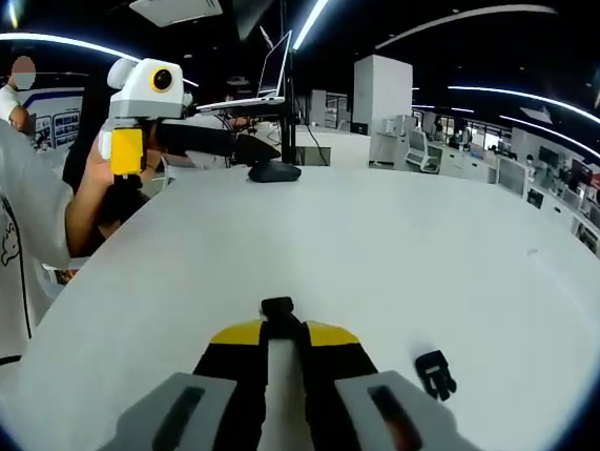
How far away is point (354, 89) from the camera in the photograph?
4523 millimetres

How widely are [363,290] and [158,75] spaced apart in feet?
0.904

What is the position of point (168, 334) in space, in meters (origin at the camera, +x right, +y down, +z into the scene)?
(-0.083, 0.070, 0.110)

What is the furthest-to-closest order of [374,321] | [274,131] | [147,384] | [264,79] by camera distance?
1. [274,131]
2. [264,79]
3. [374,321]
4. [147,384]

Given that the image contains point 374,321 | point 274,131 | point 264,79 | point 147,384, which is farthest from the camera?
point 274,131

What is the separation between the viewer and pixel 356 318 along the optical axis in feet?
0.449

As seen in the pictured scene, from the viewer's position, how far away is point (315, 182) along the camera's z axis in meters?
0.421

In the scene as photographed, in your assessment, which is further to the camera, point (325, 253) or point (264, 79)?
point (264, 79)

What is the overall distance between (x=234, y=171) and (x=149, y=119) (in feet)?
1.057

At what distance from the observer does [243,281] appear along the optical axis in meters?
0.165

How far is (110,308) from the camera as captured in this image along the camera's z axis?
11.5 cm

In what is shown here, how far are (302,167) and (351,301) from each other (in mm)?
438

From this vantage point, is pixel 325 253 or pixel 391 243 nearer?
pixel 325 253

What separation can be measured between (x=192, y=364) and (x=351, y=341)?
88 mm

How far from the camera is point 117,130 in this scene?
9.0 cm

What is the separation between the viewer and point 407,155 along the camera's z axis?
306.4cm

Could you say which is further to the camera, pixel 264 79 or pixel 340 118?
pixel 340 118

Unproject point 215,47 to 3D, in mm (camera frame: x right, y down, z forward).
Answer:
(-1671, -3724, 3249)

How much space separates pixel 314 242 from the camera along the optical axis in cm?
22.4

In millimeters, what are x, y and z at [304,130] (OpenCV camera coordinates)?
(46, -856, 1878)

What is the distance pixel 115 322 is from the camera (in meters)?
0.106

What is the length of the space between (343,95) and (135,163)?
574.5 centimetres

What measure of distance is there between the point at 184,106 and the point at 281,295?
0.226 m
